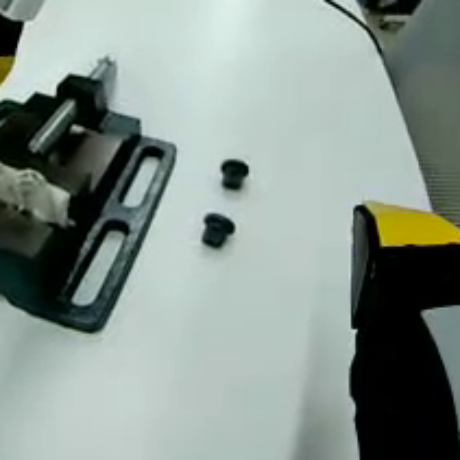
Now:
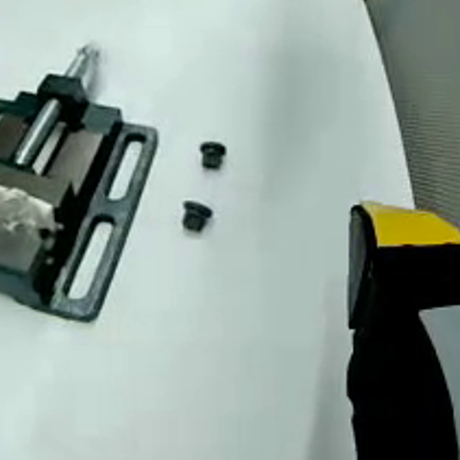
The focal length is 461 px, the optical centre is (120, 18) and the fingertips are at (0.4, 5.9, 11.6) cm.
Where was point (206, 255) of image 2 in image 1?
[224, 268]
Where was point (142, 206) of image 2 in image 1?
[158, 217]
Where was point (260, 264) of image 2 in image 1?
[275, 280]
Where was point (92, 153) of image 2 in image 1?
[110, 156]
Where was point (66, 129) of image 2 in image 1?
[83, 131]
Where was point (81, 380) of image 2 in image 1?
[85, 387]
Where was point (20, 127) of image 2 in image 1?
[34, 122]
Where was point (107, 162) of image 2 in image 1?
[124, 169]
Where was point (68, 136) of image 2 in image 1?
[86, 136]
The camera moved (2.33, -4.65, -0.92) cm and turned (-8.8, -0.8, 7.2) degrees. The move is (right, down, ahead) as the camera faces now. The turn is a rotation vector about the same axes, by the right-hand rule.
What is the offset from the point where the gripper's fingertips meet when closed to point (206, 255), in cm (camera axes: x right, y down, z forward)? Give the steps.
Same point in image 1: (224, 268)
Lens distortion: large, but it mostly cancels out here
Corrected for the turn = (224, 268) rotated by (8.8, 0.8, -7.2) degrees = (248, 170)
Disparity in y = 170 − 255 = -85 px
Pixels from centre = 170 − 18 = 152 px
Depth = (focal length × move down − pixels from centre × move ahead) ÷ disparity = (461 × (-4.65) − 152 × (-0.92)) ÷ (-85) = (-2143.65 − (-139.84)) ÷ (-85) = -2003.81 ÷ (-85) = 23.6 cm
Right of the camera ≈ 5.0 cm
Down from the camera ≈ 13.6 cm
From the fingertips = (right, down, depth) − fingertips = (5.0, 13.6, 23.6) − (0.4, 5.9, 11.6) = (4.6, 7.7, 12.0) cm
Between the fingers? no
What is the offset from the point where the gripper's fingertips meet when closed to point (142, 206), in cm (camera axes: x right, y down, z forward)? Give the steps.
Same point in image 1: (158, 217)
Lens distortion: large, but it mostly cancels out here
Corrected for the turn = (158, 217) rotated by (8.8, 0.8, -7.2) degrees = (182, 132)
Disparity in y = 132 − 206 = -74 px
Pixels from centre = 132 − 18 = 114 px
Depth = (focal length × move down − pixels from centre × move ahead) ÷ disparity = (461 × (-4.65) − 114 × (-0.92)) ÷ (-74) = (-2143.65 − (-104.88)) ÷ (-74) = -2038.77 ÷ (-74) = 27.6 cm
Right of the camera ≈ 1.4 cm
Down from the camera ≈ 12.0 cm
From the fingertips = (right, down, depth) − fingertips = (1.4, 12.0, 27.6) − (0.4, 5.9, 11.6) = (1.0, 6.1, 16.0) cm
Between the fingers? no
